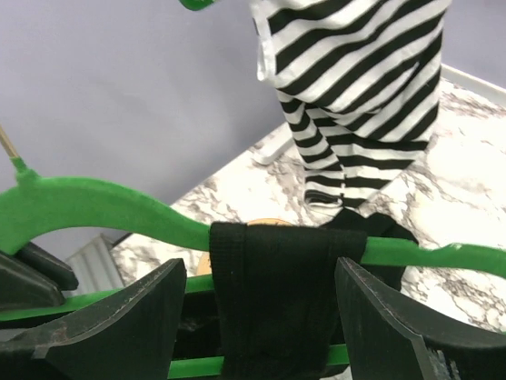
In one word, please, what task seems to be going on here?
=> Hanging
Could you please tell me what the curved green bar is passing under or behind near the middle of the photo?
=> The green bar passes behind a piece of black material near the middle of the photo.
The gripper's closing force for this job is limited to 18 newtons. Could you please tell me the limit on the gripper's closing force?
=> The gripper's closing force is limited to 18 newtons.
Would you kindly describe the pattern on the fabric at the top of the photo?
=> Black and white stripes
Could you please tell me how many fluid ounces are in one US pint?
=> There are 16 US fluid ounces in one US pint.
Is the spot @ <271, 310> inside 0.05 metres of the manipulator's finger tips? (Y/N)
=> Y
